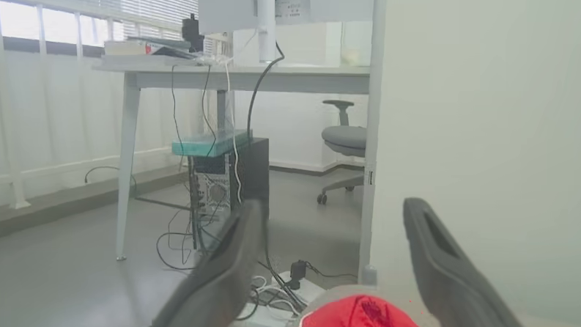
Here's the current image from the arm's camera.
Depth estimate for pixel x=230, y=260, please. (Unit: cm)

8.0 cm.

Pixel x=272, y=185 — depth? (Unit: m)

2.958 m.

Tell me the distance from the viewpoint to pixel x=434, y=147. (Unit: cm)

82.6 cm.

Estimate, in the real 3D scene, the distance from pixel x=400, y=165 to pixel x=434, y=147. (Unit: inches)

3.7 in.

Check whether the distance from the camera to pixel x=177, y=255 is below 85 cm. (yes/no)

No.

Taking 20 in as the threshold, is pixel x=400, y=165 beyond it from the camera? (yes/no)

Yes.

